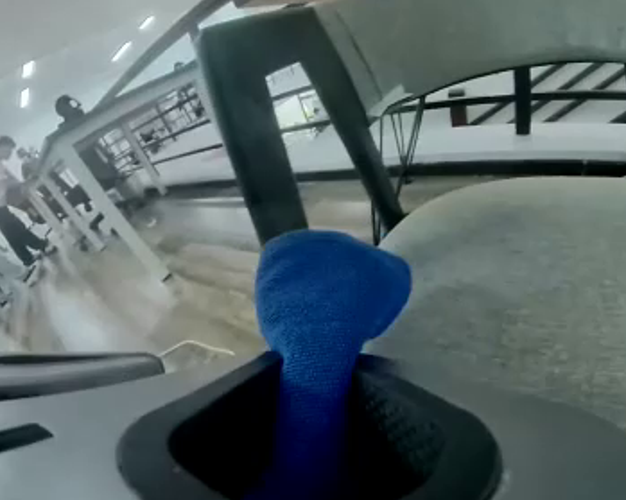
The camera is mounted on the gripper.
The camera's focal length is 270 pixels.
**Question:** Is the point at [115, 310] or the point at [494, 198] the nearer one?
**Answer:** point at [494, 198]

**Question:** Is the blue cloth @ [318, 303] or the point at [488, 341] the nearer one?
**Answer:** blue cloth @ [318, 303]

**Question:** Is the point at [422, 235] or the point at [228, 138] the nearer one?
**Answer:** point at [228, 138]

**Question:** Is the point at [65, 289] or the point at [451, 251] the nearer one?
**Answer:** point at [451, 251]

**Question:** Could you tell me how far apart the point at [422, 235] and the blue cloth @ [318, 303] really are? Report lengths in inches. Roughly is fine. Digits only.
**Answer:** 6

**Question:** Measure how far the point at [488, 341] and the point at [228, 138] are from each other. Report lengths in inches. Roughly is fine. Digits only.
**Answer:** 7

